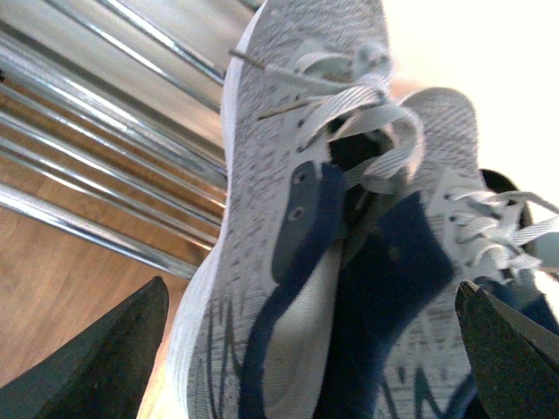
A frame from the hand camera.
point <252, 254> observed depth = 11.5 centimetres
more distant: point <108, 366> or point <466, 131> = Point <466, 131>
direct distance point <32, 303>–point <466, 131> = 66.1 centimetres
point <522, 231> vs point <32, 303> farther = Point <32, 303>
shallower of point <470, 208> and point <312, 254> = Point <312, 254>
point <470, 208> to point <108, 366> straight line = 18.6 centimetres
